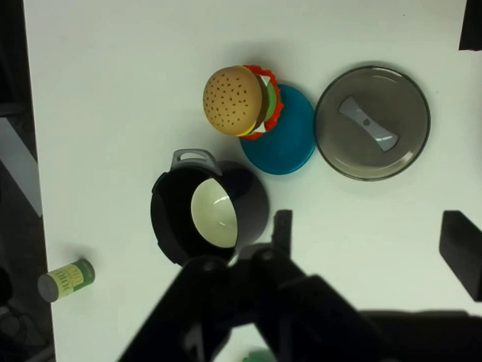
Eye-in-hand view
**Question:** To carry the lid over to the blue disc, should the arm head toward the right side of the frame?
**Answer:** no

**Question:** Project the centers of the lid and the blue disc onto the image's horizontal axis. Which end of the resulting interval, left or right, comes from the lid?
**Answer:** right

